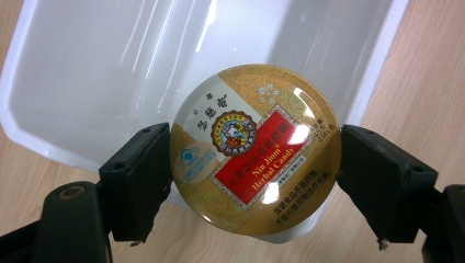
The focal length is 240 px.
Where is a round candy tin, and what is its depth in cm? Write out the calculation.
Position in the image: (256, 145)
Endpoints: (170, 150), (340, 150)
Span in the image = 340 - 170 = 170 px
Actual span ~ 6.6 cm
Depth = focal length * actual span / span in the image = 240 * 6.6 / 170 = 9.3 cm
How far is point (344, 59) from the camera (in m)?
0.237
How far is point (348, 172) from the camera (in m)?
0.089
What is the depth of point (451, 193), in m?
0.061
